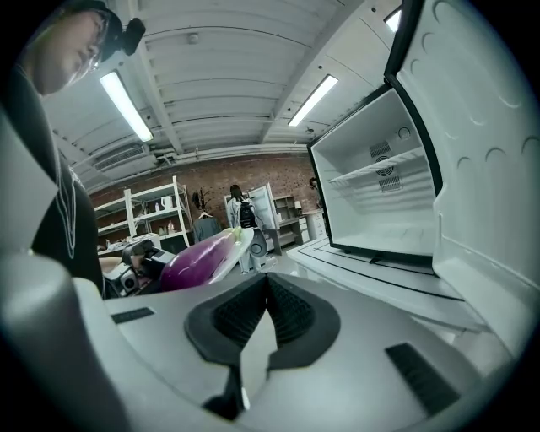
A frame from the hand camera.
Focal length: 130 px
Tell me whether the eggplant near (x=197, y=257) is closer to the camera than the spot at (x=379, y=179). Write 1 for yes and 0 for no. 1
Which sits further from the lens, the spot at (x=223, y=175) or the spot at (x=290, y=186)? The spot at (x=290, y=186).
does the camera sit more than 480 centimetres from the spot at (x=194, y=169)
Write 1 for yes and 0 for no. 0
